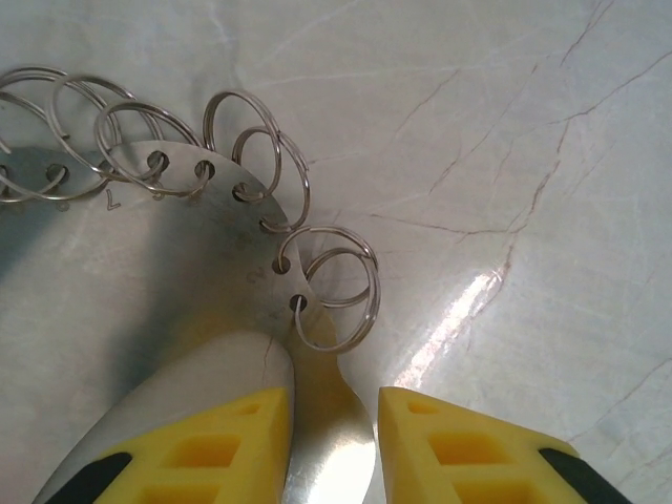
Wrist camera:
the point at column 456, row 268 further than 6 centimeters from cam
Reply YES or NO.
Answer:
YES.
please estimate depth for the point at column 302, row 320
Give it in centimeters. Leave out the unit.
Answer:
9.7
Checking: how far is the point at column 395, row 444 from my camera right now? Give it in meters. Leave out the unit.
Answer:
0.074
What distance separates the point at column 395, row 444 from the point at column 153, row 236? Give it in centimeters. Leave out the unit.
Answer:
6.6
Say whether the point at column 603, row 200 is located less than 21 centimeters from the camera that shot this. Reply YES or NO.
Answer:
YES.
